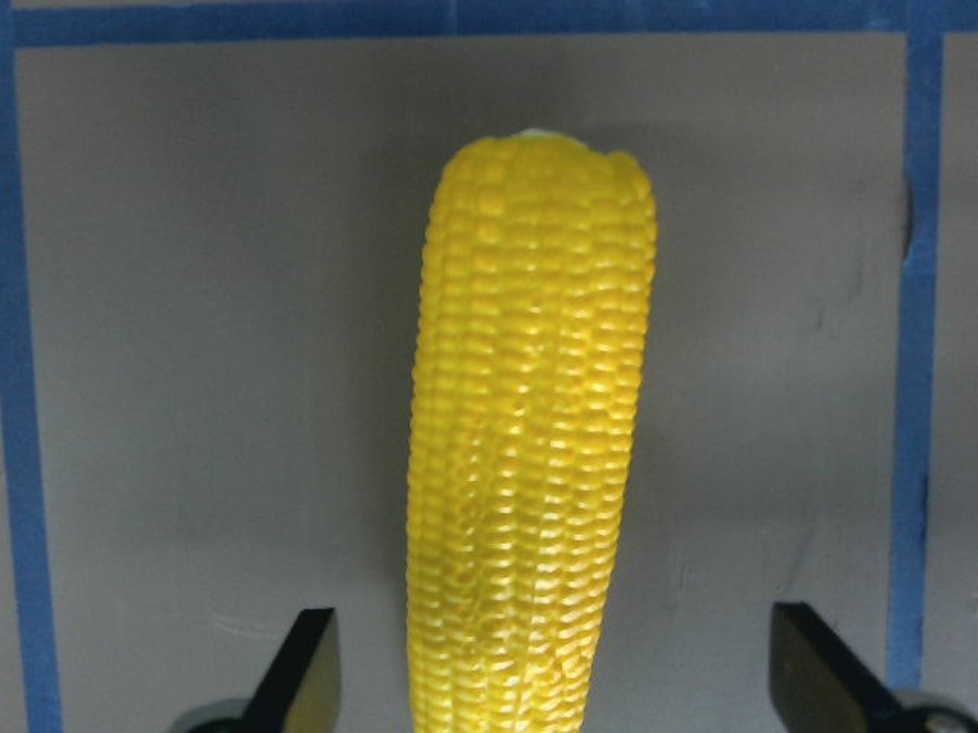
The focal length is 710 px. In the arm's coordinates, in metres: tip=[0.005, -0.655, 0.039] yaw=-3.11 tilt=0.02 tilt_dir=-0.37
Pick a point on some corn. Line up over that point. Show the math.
Corn: at (538, 268)
Going straight down, the gripper lands at: (547, 622)
Offset right in the picture ~ -0.003 m
Offset up in the picture ~ 0.079 m
Picture right, in the arm's axes = (cos(yaw), sin(yaw)) = (cos(-3.11), sin(-3.11)) = (-1.000, -0.032)
Picture up, in the arm's axes = (-sin(yaw), cos(yaw)) = (0.032, -1.000)
Move = offset right * picture right + offset up * picture up = -0.003 * (-1.000, -0.032) + 0.079 * (0.032, -1.000) = (0.006, -0.079) m
Target = tip + move = (0.005, -0.655) + (0.006, -0.079) = (0.011, -0.734) m
Distance to move = sqrt(0.006**2 + (-0.079)**2) = 0.079 m
Lined up before moving (within 0.02 m)? 0.079 >= 0.02, so no
